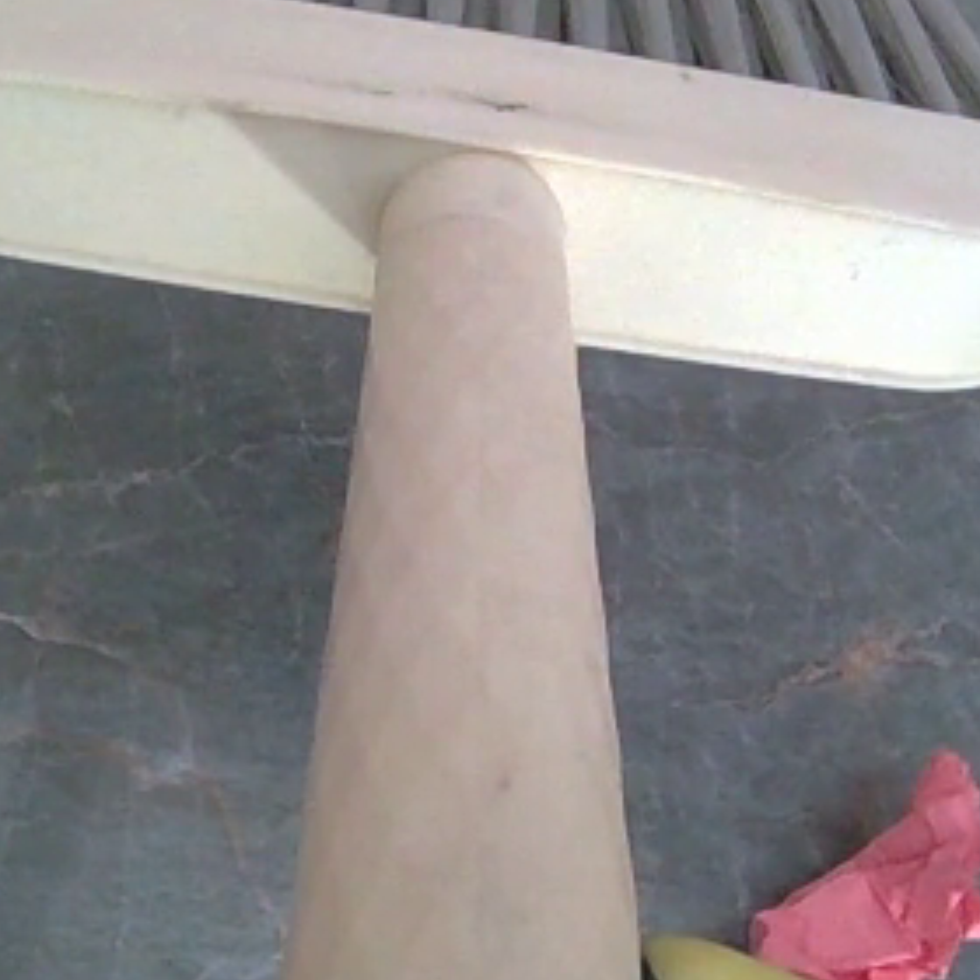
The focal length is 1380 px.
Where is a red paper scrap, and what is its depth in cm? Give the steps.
Location: (880, 929)
Edge pixels: (856, 854), (950, 958)
Apparent size = √((950 − 856)² + (958 − 854)²) = 140 px
True size ≈ 2.5 cm
Depth = focal length × true size ÷ apparent size = 1380 × 2.5 ÷ 140 = 24.6 cm
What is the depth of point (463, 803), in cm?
8.4
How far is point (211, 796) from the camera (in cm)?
23.4
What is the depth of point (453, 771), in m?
0.09
